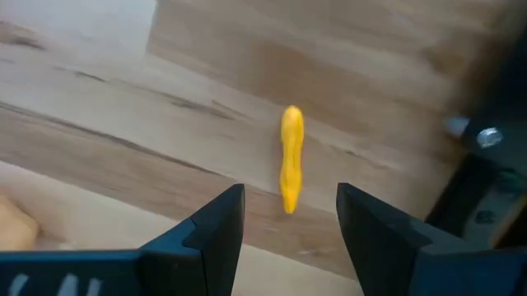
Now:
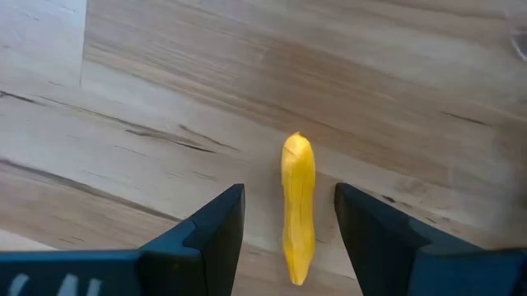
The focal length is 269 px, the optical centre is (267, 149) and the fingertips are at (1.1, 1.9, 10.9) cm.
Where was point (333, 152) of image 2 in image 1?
[314, 120]
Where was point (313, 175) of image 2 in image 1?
[302, 135]
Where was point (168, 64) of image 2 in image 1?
[205, 58]
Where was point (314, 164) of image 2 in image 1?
[303, 128]
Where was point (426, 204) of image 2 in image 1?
[374, 156]
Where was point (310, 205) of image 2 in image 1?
[299, 155]
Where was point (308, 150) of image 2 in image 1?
[300, 119]
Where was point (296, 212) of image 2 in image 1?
[290, 160]
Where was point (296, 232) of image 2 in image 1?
[290, 172]
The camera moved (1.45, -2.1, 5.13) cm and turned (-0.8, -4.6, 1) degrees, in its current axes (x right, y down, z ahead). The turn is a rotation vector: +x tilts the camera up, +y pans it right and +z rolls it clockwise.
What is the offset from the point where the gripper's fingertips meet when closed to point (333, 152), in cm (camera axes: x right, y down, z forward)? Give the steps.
In image 1: (314, 120)
Lens distortion: small
Corrected for the turn = (314, 120) rotated by (0.8, 4.6, -1) degrees = (336, 115)
Parallax in y = 115 - 152 = -37 px
Pixels from centre = 115 - 149 = -34 px
Depth = (focal length * move down - pixels from centre * move ahead) / parallax = (269 * (-2.1) - (-34) * 5.13) / (-37) = (-564.9 - (-174.42)) / (-37) = -390.48 / (-37) = 10.6 cm
Right of the camera = (x - centre x) * depth / focal length = (333 - 267) * 10.6 / 269 = 2.6 cm
Down from the camera = (y - centre y) * depth / focal length = (152 - 149) * 10.6 / 269 = 0.1 cm
From the fingertips = (right, down, depth) - fingertips = (2.6, 0.1, 10.6) - (1.1, 1.9, 10.9) = (1.5, -1.8, -0.3) cm
Between the fingers? maybe
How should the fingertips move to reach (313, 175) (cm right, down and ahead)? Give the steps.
In image 1: (302, 135)
Lens distortion: small
Corrected for the turn = (302, 135) rotated by (0.8, 4.6, -1) degrees = (324, 130)
Parallax in y = 130 - 175 = -45 px
Pixels from centre = 130 - 149 = -19 px
Depth = (focal length * move down - pixels from centre * move ahead) / parallax = (269 * (-2.1) - (-19) * 5.13) / (-45) = (-564.9 - (-97.47)) / (-45) = -467.43 / (-45) = 10.4 cm
Right of the camera = (x - centre x) * depth / focal length = (313 - 267) * 10.4 / 269 = 1.8 cm
Down from the camera = (y - centre y) * depth / focal length = (175 - 149) * 10.4 / 269 = 1.0 cm
From the fingertips = (right, down, depth) - fingertips = (1.8, 1.0, 10.4) - (1.1, 1.9, 10.9) = (0.7, -0.9, -0.5) cm
Between the fingers? yes
